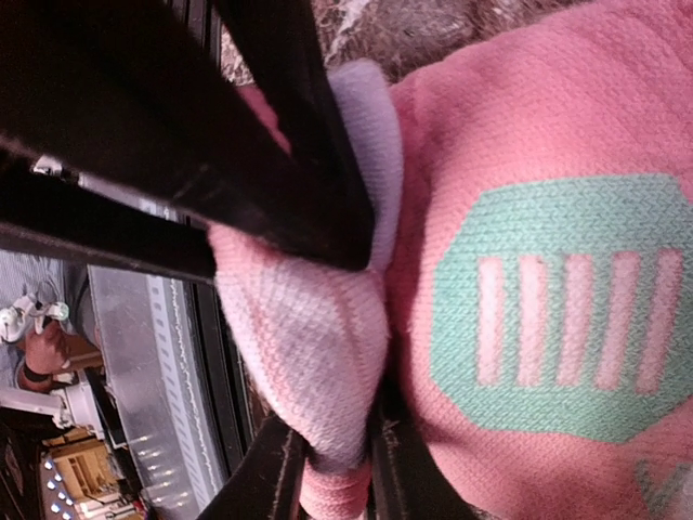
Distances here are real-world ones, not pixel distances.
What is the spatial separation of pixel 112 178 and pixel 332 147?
3.9 centimetres

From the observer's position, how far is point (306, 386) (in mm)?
62

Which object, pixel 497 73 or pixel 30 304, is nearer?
pixel 497 73

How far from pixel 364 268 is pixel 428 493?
0.040 m

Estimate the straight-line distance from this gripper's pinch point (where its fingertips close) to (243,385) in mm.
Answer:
99

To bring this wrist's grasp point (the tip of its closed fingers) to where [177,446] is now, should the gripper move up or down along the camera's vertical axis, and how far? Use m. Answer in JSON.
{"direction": "down", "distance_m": 0.127}

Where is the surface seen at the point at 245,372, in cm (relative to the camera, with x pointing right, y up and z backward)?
(-4.1, -5.1, -16.1)

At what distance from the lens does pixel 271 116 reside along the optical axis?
62 millimetres

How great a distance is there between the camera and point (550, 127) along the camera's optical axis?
0.045 m

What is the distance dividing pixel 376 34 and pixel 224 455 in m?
0.230

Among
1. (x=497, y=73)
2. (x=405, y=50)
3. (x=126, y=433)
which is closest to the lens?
(x=497, y=73)

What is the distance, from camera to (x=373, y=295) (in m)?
0.066

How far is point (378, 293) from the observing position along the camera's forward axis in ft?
0.223

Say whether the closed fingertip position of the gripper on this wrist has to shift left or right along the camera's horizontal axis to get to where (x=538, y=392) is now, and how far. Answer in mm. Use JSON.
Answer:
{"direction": "right", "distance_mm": 32}

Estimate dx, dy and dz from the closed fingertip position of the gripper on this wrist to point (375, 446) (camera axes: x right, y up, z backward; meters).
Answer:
(0.006, -0.003, 0.021)

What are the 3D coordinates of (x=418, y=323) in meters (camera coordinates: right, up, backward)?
(0.015, -0.012, -0.067)

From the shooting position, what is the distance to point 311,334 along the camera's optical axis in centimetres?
6.1

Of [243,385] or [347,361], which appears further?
[243,385]

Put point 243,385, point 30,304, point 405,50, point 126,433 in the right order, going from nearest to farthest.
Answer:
point 405,50, point 243,385, point 126,433, point 30,304

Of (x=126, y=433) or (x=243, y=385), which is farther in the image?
(x=126, y=433)

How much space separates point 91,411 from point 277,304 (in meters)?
0.964

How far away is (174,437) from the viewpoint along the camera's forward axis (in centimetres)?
26.6

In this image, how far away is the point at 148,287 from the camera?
244mm

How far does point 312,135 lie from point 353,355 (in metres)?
0.038

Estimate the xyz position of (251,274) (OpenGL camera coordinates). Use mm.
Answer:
(-14, -2, -60)

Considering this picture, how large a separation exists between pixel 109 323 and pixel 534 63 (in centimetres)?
50.2

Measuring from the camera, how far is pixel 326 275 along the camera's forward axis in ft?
0.202
